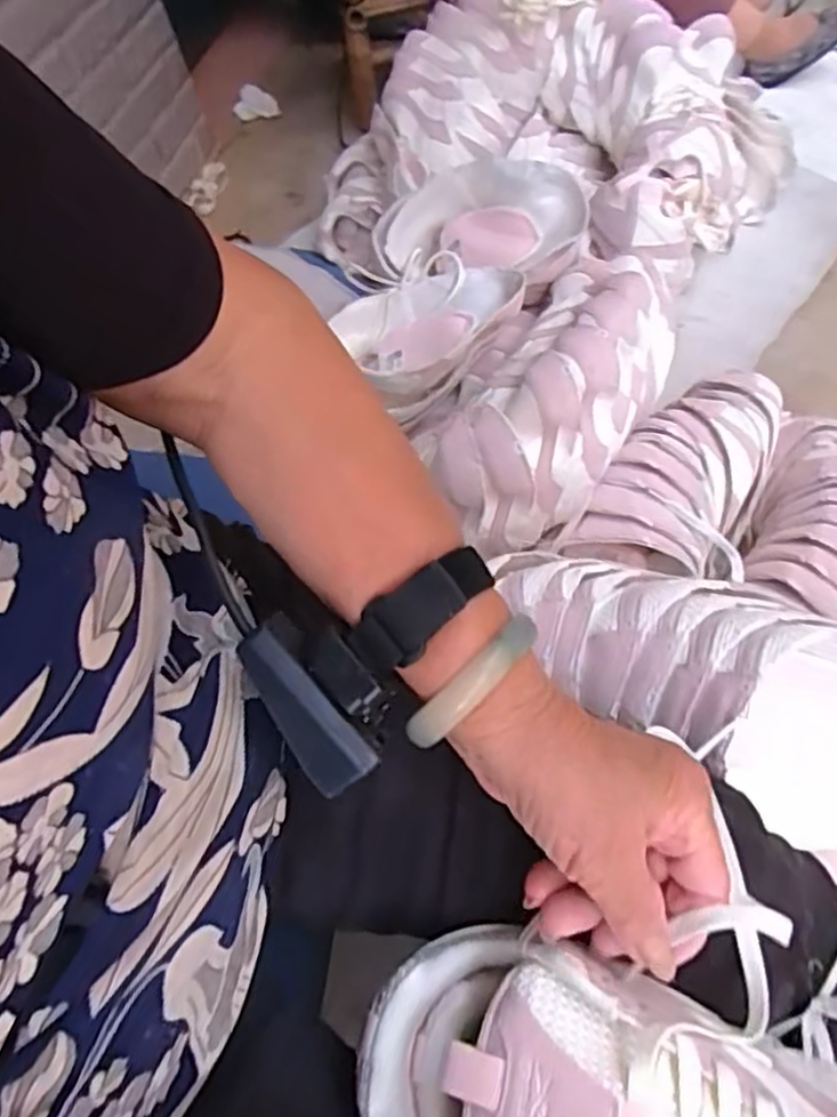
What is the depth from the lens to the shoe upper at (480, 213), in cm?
79.1
